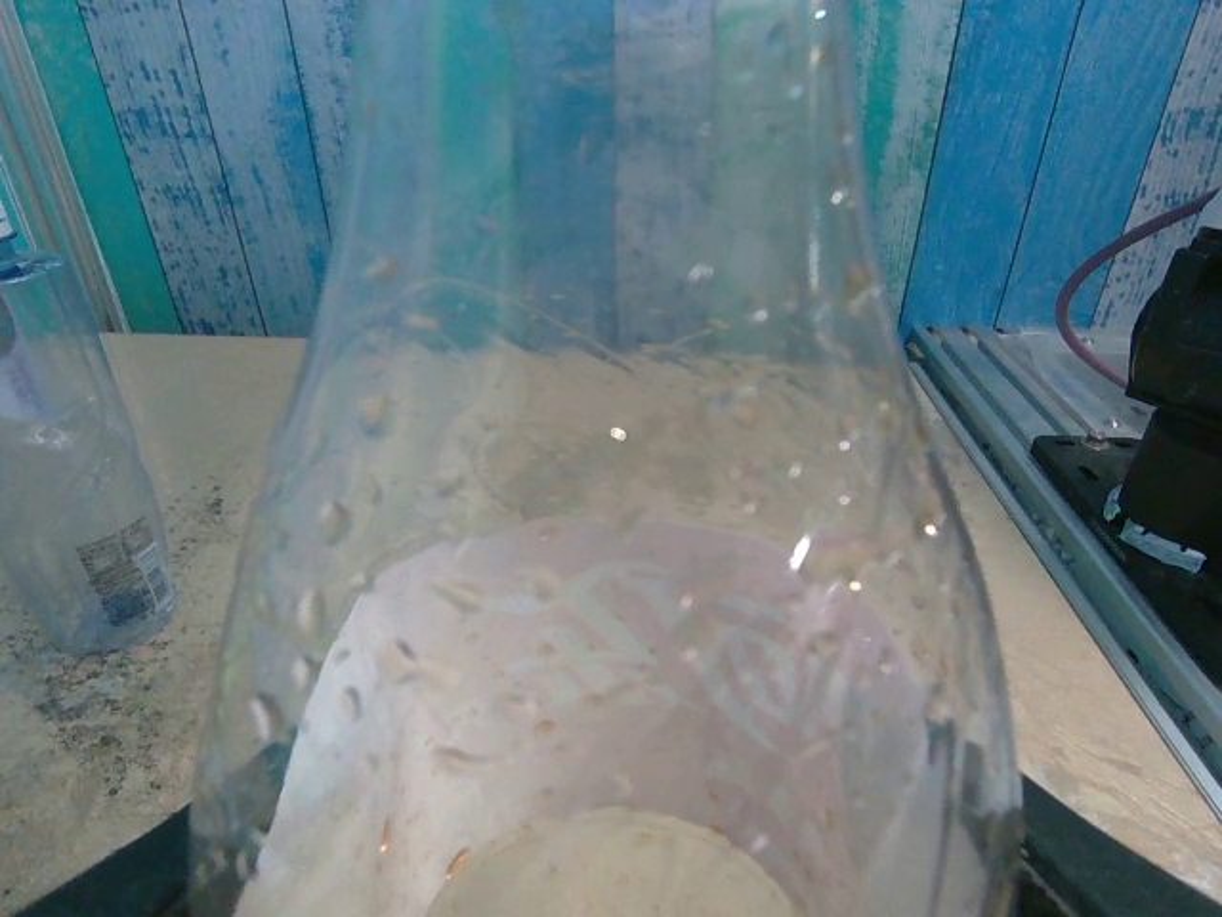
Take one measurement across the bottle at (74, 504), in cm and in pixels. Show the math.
Physical size ≈ 15.9 cm
Edge pixels: (27, 250), (101, 650)
Size in the image = √((101 − 27)² + (650 − 250)²) = 407 px
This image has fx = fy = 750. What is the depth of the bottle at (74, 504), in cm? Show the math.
Depth = focal length × physical size / size in the image = 750 × 15.9 / 407 = 29.3 cm
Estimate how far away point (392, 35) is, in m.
0.54
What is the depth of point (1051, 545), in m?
0.38
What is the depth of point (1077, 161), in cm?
56.0
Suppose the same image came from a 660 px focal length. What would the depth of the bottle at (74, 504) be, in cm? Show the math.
Depth = focal length × physical size / size in the image = 660 × 15.9 / 407 = 25.8 cm
